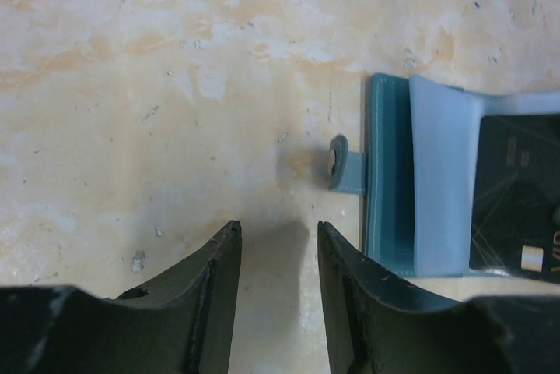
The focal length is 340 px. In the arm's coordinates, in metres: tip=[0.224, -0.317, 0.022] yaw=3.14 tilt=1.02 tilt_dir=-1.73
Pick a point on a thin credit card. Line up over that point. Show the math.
Thin credit card: pixel (540, 167)
Going straight down, the gripper lands at: (273, 231)
Error right in the image ≈ 0.132 m
Error up in the image ≈ 0.031 m
Image right, in the arm's axes = (cos(yaw), sin(yaw)) = (cos(3.14), sin(3.14)) = (-1.000, 0.002)
Image up, in the arm's axes = (-sin(yaw), cos(yaw)) = (-0.002, -1.000)
Move = error right · image right + error up · image up = 0.132 · (-1.000, 0.002) + 0.031 · (-0.002, -1.000) = (-0.132, -0.031) m
New position = tip + move = (0.224, -0.317) + (-0.132, -0.031) = (0.092, -0.348) m
Length of the move = √((-0.132)² + (-0.031)²) = 0.136 m
Lined up before the move (within 0.02 m)? 0.136 ≥ 0.02, so no
